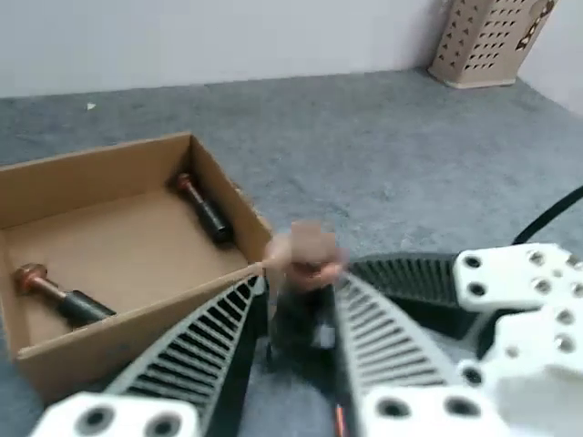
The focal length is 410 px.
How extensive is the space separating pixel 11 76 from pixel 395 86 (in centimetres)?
42.2

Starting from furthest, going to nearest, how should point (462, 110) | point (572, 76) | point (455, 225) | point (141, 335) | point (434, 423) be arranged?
point (572, 76) → point (462, 110) → point (455, 225) → point (141, 335) → point (434, 423)

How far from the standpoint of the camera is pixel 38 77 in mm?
421

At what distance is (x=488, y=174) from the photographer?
0.419 metres

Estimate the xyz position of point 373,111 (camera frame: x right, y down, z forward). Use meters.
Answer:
(0.094, -0.122, 0.466)

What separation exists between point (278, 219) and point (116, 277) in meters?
0.125

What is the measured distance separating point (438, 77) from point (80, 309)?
20.15 inches

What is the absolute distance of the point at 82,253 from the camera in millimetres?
277

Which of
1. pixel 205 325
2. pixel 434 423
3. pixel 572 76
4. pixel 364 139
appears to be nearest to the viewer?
pixel 434 423

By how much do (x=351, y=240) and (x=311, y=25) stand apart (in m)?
0.333

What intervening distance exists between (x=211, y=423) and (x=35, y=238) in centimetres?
25.9

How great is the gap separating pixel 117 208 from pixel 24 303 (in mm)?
91

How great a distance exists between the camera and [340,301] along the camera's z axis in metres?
0.104

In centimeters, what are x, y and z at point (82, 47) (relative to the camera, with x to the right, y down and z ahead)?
(-21.4, -17.5, 42.2)

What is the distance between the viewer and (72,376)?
0.728 ft

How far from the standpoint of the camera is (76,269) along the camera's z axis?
0.268 metres

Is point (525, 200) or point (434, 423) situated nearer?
point (434, 423)

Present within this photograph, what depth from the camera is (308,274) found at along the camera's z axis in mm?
106

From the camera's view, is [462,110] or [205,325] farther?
[462,110]

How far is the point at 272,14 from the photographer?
1.624 feet

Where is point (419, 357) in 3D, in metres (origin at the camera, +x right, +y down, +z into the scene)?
(0.027, 0.029, 0.086)

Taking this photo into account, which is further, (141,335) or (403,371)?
(141,335)

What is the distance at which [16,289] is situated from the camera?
25.0 centimetres
